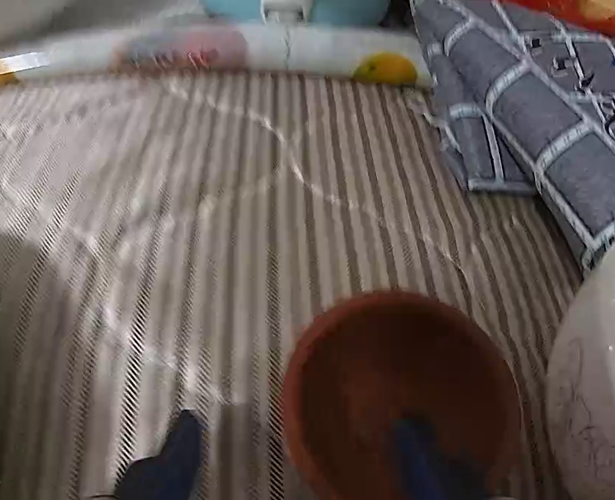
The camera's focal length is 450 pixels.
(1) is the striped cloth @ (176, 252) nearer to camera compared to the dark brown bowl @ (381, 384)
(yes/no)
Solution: no
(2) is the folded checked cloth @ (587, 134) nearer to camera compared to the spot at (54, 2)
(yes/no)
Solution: yes
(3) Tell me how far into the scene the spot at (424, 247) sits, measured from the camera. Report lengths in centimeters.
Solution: That's 19.2 centimeters.
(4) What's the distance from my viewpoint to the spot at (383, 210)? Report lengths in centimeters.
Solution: The depth is 20.2 centimeters.
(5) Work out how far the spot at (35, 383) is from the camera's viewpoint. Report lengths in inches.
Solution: Looks like 5.2 inches.
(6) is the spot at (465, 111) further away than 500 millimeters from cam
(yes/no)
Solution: no
